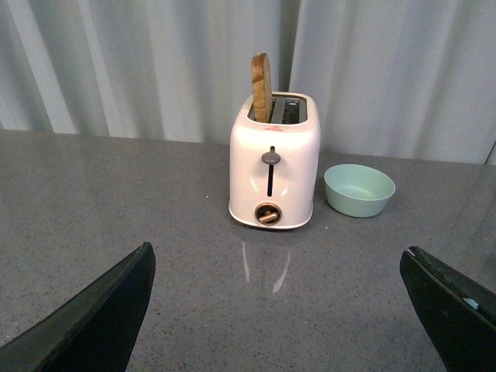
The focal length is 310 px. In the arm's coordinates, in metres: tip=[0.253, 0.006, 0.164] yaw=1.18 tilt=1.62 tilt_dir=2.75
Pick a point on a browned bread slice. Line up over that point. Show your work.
Browned bread slice: at (261, 87)
Where the gripper would land: below the picture
Offset right in the picture ≈ 0.013 m
Offset up in the picture ≈ 0.382 m
Picture right, in the arm's axes = (cos(yaw), sin(yaw)) = (cos(1.18), sin(1.18)) = (0.381, 0.925)
Picture up, in the arm's axes = (-sin(yaw), cos(yaw)) = (-0.925, 0.381)
Move = offset right · picture right + offset up · picture up = 0.013 · (0.381, 0.925) + 0.382 · (-0.925, 0.381) = (-0.348, 0.158) m
Target = tip + move = (0.253, 0.006) + (-0.348, 0.158) = (-0.095, 0.164) m
Length of the move = √((-0.348)² + 0.158²) = 0.382 m
Lined up before moving (within 0.02 m)? 0.382 ≥ 0.02, so no
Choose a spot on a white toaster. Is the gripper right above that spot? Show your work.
White toaster: at (273, 174)
Where the gripper would land: below the picture
Offset right in the picture ≈ 0.030 m
Offset up in the picture ≈ 0.298 m
Picture right, in the arm's axes = (cos(yaw), sin(yaw)) = (cos(1.18), sin(1.18)) = (0.381, 0.925)
Picture up, in the arm's axes = (-sin(yaw), cos(yaw)) = (-0.925, 0.381)
Move = offset right · picture right + offset up · picture up = 0.030 · (0.381, 0.925) + 0.298 · (-0.925, 0.381) = (-0.264, 0.141) m
Target = tip + move = (0.253, 0.006) + (-0.264, 0.141) = (-0.011, 0.147) m
Length of the move = √((-0.264)² + 0.141²) = 0.299 m
Lined up (within 0.02 m)? 0.299 ≥ 0.02, so no
